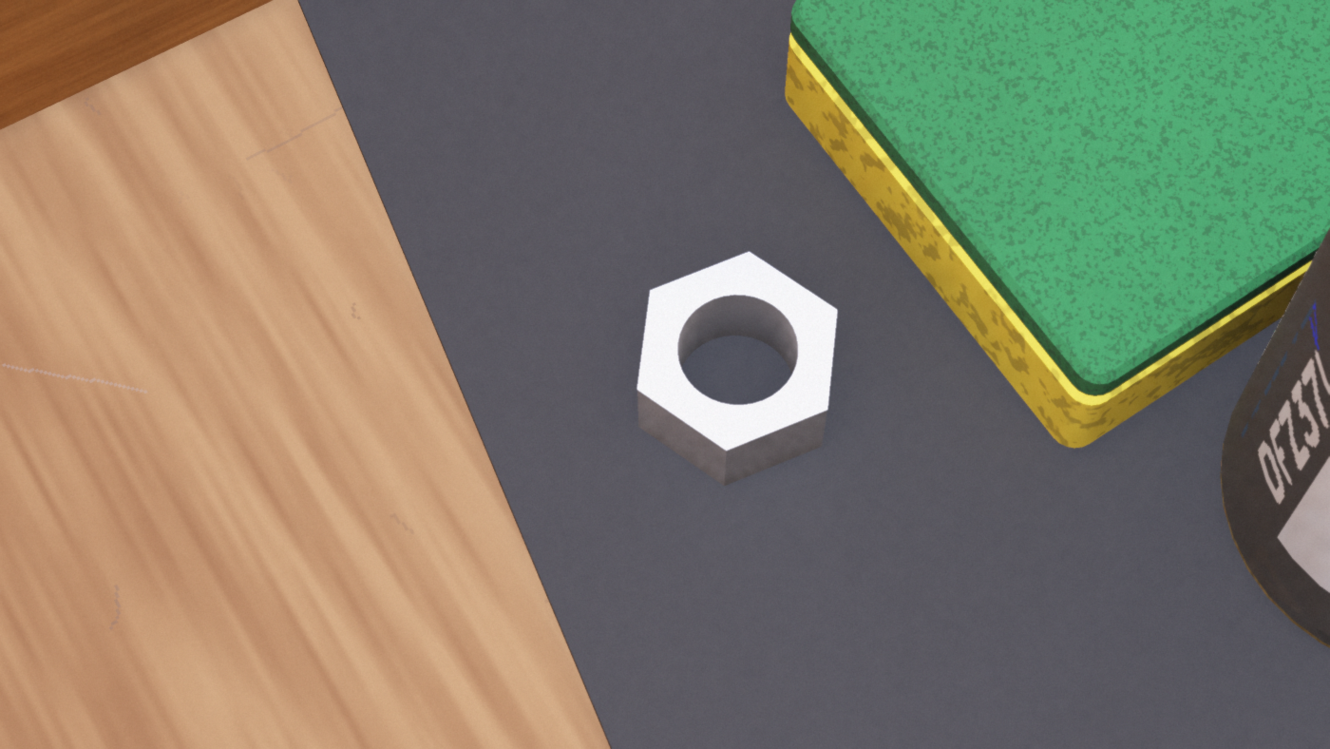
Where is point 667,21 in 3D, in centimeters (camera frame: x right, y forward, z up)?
(0.0, 37.7, 5.3)

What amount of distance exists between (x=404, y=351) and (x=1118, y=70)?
0.352ft

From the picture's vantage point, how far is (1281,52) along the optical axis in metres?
0.345

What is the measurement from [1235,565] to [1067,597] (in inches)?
0.93

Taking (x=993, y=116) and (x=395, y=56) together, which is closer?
(x=993, y=116)

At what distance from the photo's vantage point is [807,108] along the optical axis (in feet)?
1.189

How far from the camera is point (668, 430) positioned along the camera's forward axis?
0.343 m

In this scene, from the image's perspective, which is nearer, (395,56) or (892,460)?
(892,460)

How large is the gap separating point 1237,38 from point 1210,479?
0.200 ft

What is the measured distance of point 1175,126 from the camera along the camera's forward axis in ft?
1.118

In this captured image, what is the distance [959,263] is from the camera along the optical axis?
343mm

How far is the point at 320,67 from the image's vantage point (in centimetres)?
37.7

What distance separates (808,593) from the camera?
1.118ft

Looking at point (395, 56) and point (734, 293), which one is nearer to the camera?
point (734, 293)

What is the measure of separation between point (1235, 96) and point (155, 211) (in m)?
0.155

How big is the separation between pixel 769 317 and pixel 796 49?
0.128ft

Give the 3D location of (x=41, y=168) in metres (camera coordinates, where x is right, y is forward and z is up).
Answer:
(-0.092, 0.370, 0.030)

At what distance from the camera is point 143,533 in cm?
34.7

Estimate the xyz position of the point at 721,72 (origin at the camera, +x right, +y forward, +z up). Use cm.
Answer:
(0.8, 37.3, 4.5)

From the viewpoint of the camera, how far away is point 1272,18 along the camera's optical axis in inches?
13.68

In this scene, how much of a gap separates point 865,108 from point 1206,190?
0.047 metres
